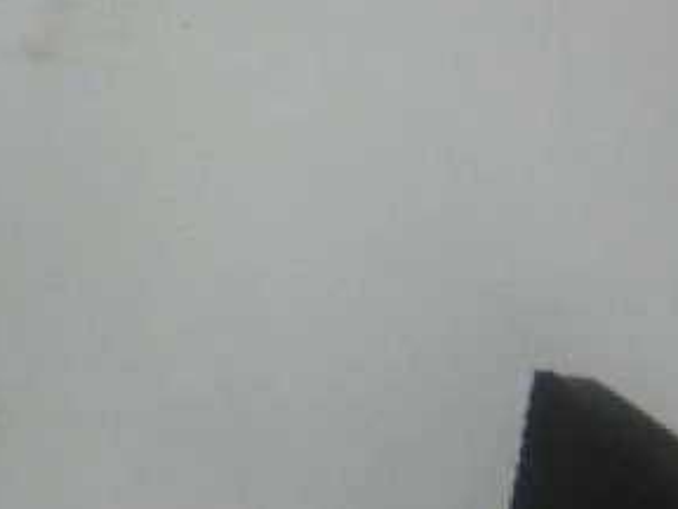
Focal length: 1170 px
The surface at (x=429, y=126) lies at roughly 49.8 cm from the camera.
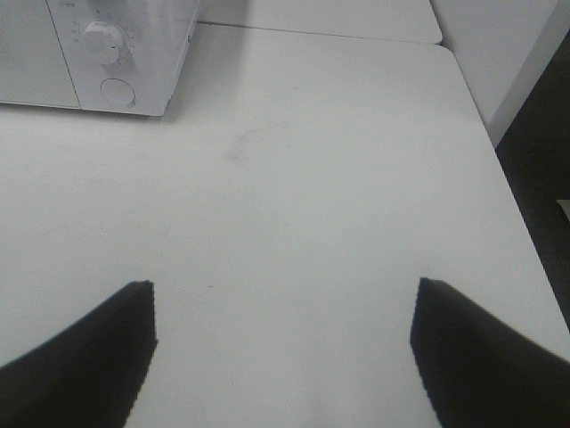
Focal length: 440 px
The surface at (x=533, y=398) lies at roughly 6.9 cm from the camera.
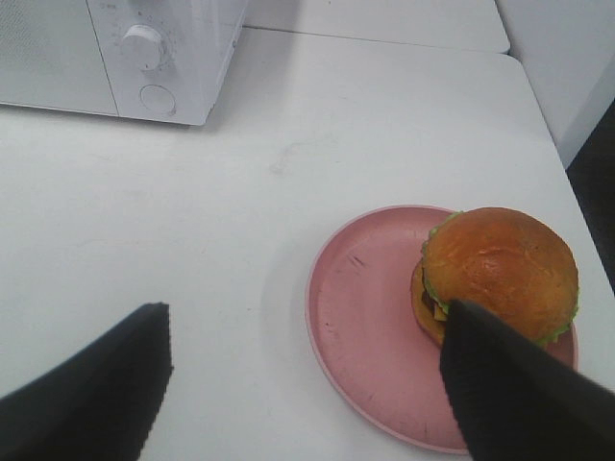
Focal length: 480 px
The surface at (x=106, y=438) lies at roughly 8.5 cm from the camera.
